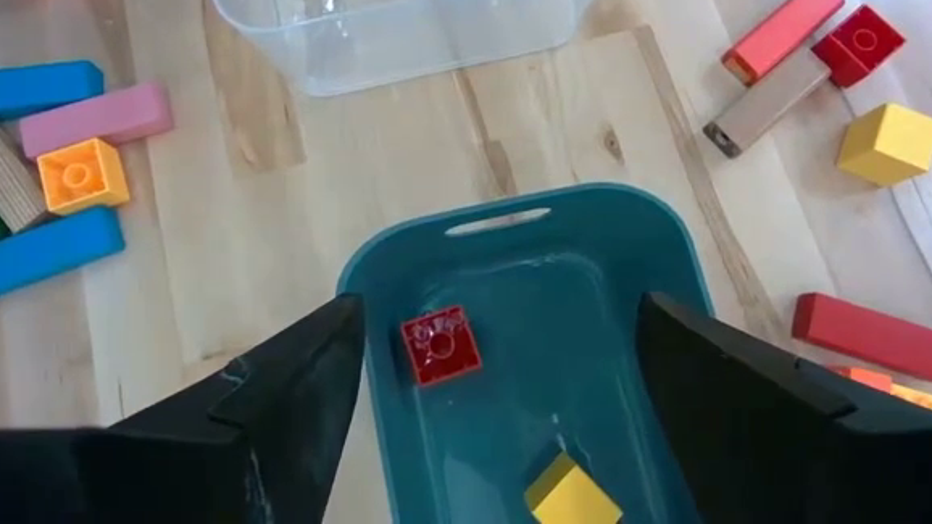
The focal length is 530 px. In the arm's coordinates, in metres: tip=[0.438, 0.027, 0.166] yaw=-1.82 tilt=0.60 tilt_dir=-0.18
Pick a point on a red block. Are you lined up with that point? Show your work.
Red block: pixel (848, 329)
Spot straight below the gripper: (495, 342)
Offset right in the picture ≈ 0.182 m
Offset up in the picture ≈ 0.006 m
Picture right, in the arm's axes = (cos(yaw), sin(yaw)) = (cos(-1.82), sin(-1.82)) = (-0.247, -0.969)
Picture up, in the arm's axes = (-sin(yaw), cos(yaw)) = (0.969, -0.247)
Move = offset right · picture right + offset up · picture up = 0.182 · (-0.247, -0.969) + 0.006 · (0.969, -0.247) = (-0.039, -0.178) m
Goal = tip + move = (0.438, 0.027) + (-0.039, -0.178) = (0.399, -0.151) m
Length of the move = √((-0.039)² + (-0.178)²) = 0.182 m
Lined up (within 0.02 m)? 0.182 ≥ 0.02, so no
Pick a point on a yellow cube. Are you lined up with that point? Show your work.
Yellow cube: pixel (889, 145)
Spot straight below the gripper: (495, 342)
Offset right in the picture ≈ 0.207 m
Offset up in the picture ≈ 0.100 m
Picture right, in the arm's axes = (cos(yaw), sin(yaw)) = (cos(-1.82), sin(-1.82)) = (-0.247, -0.969)
Picture up, in the arm's axes = (-sin(yaw), cos(yaw)) = (0.969, -0.247)
Move = offset right · picture right + offset up · picture up = 0.207 · (-0.247, -0.969) + 0.100 · (0.969, -0.247) = (0.046, -0.225) m
Goal = tip + move = (0.438, 0.027) + (0.046, -0.225) = (0.484, -0.198) m
Length of the move = √(0.046² + (-0.225)²) = 0.230 m
Lined up (within 0.02 m)? 0.230 ≥ 0.02, so no
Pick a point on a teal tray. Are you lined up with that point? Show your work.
Teal tray: pixel (549, 258)
Spot straight below the gripper: (495, 342)
Offset right in the picture ≈ 0.029 m
Offset up in the picture ≈ 0.044 m
Picture right, in the arm's axes = (cos(yaw), sin(yaw)) = (cos(-1.82), sin(-1.82)) = (-0.247, -0.969)
Picture up, in the arm's axes = (-sin(yaw), cos(yaw)) = (0.969, -0.247)
Move = offset right · picture right + offset up · picture up = 0.029 · (-0.247, -0.969) + 0.044 · (0.969, -0.247) = (0.035, -0.039) m
Goal = tip + move = (0.438, 0.027) + (0.035, -0.039) = (0.473, -0.012) m
Length of the move = √(0.035² + (-0.039)²) = 0.052 m
Lined up (within 0.02 m)? 0.052 ≥ 0.02, so no
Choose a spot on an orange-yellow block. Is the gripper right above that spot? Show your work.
Orange-yellow block: pixel (83, 170)
Spot straight below the gripper: (495, 342)
Offset right in the picture ≈ -0.220 m
Offset up in the picture ≈ 0.087 m
Picture right, in the arm's axes = (cos(yaw), sin(yaw)) = (cos(-1.82), sin(-1.82)) = (-0.247, -0.969)
Picture up, in the arm's axes = (-sin(yaw), cos(yaw)) = (0.969, -0.247)
Move = offset right · picture right + offset up · picture up = -0.220 · (-0.247, -0.969) + 0.087 · (0.969, -0.247) = (0.139, 0.192) m
Goal = tip + move = (0.438, 0.027) + (0.139, 0.192) = (0.577, 0.219) m
Length of the move = √(0.139² + 0.192²) = 0.237 m
Lined up (within 0.02 m)? 0.237 ≥ 0.02, so no
